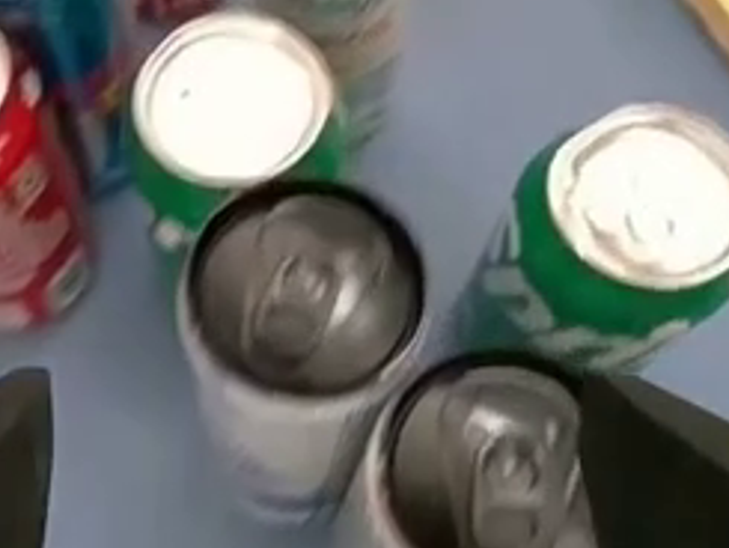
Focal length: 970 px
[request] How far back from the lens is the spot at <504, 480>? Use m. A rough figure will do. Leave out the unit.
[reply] 0.20
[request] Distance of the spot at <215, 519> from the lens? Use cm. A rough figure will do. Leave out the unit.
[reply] 33
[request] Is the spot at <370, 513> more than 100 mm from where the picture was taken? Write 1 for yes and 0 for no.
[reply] 1
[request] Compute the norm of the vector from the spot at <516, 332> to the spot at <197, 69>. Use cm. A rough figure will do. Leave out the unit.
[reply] 12
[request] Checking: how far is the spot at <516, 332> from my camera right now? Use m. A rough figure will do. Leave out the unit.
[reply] 0.30
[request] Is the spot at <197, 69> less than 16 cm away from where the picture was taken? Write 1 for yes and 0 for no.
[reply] 0
